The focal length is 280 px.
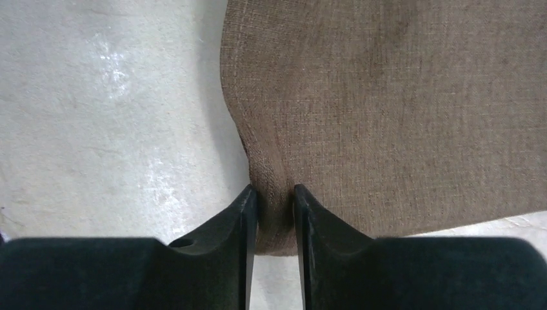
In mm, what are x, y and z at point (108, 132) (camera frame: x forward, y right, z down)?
(154, -94, -15)

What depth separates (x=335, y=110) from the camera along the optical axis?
0.162 metres

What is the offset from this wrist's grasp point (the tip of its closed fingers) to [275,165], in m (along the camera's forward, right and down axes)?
(0.000, 0.000, -0.012)

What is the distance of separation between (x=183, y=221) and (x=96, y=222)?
0.162 ft

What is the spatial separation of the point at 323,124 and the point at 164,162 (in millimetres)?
94

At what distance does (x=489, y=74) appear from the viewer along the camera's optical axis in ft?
0.545

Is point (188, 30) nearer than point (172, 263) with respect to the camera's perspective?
No

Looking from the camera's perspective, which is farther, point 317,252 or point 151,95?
point 151,95

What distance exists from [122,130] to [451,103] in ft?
0.632

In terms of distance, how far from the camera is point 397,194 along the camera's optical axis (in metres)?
0.172

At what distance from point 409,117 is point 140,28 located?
159 millimetres

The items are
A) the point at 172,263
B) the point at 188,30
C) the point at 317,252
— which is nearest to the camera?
the point at 172,263

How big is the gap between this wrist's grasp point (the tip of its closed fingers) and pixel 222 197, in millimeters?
38

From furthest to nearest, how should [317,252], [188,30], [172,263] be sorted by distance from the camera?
[188,30], [317,252], [172,263]

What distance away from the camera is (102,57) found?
0.147m

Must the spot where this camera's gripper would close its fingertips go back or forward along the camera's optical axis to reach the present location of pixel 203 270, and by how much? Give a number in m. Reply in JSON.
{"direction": "back", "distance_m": 0.101}

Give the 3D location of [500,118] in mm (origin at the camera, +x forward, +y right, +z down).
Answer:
(171, 137, -25)

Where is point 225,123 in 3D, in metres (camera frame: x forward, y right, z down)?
(0.162, -0.031, -0.021)

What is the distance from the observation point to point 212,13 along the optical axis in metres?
0.151

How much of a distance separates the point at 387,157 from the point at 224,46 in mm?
112

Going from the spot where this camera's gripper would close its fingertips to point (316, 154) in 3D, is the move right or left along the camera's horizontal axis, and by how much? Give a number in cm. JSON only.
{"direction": "right", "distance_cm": 2.4}

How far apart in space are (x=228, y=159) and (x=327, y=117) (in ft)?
0.206

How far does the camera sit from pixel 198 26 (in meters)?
0.151

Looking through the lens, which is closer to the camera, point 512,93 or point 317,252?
point 317,252

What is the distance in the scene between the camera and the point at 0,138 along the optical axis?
148 millimetres

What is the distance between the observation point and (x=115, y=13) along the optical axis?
14.5 cm

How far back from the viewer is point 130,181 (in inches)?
6.31
